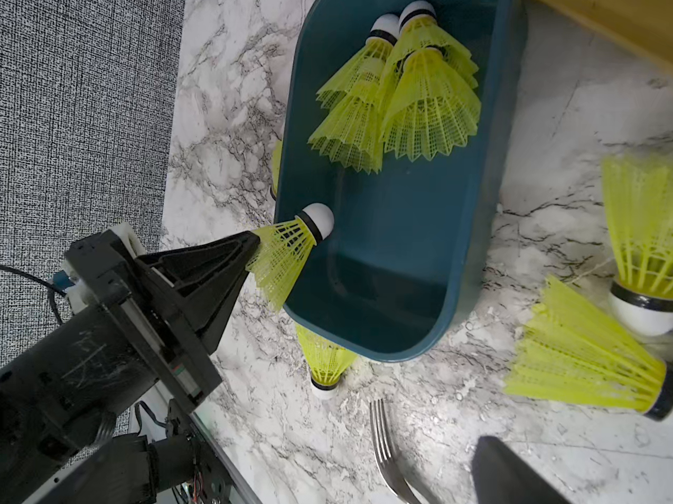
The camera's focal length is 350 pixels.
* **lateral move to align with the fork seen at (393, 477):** right by 2.9 inches
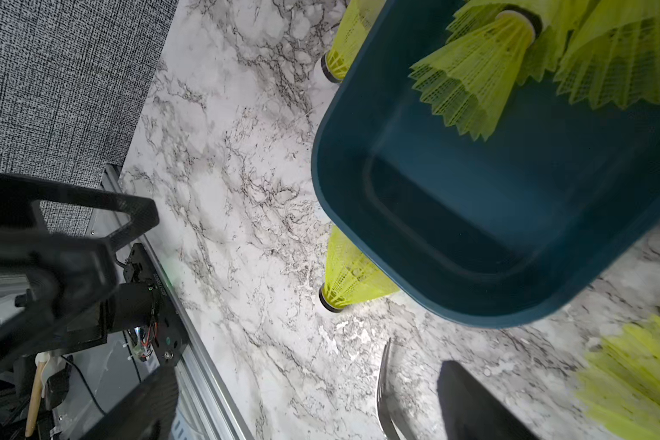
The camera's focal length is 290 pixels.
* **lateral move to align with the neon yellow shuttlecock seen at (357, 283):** right by 1.5 inches
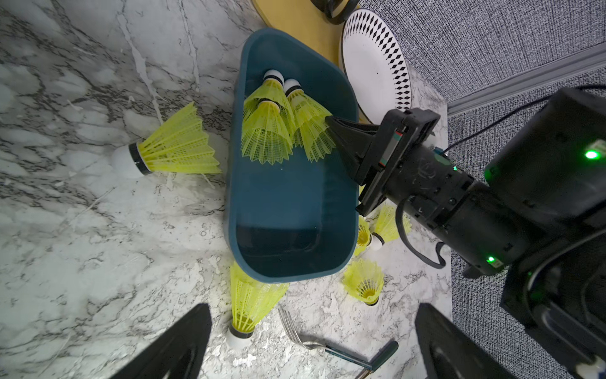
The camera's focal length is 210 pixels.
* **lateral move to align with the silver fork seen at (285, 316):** left by 1.2 inches
